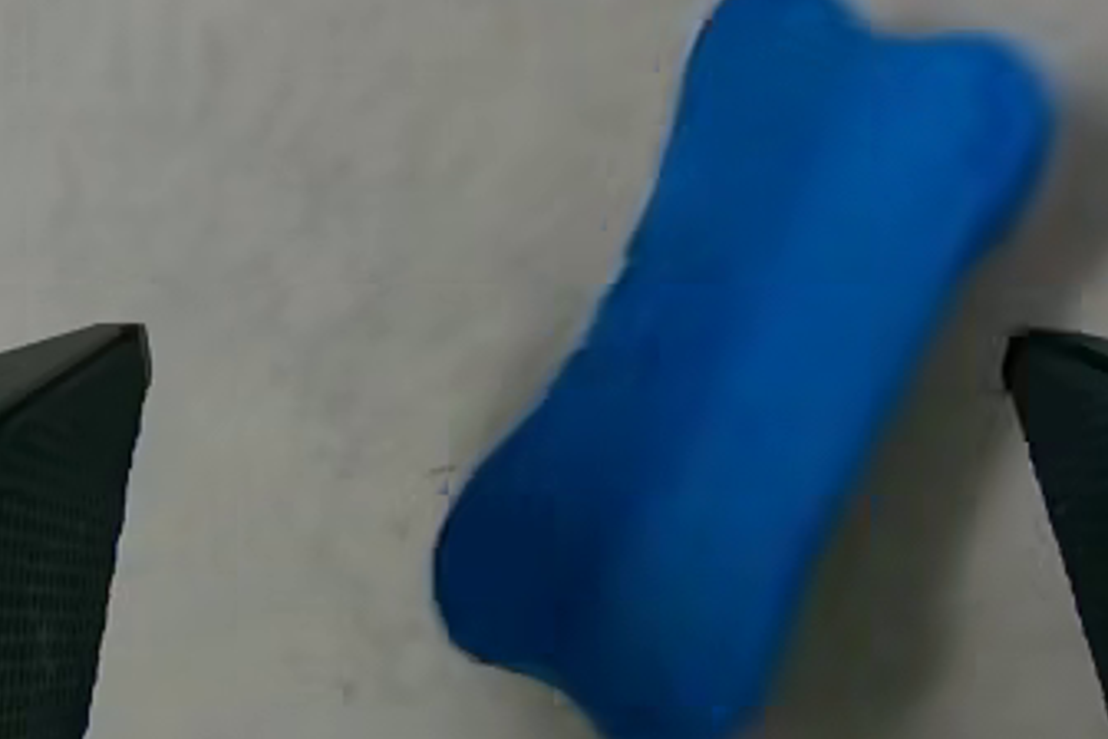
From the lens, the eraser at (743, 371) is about 11.3 centimetres away.
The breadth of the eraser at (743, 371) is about 2.7 centimetres.
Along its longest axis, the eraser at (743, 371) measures 6.6 centimetres.
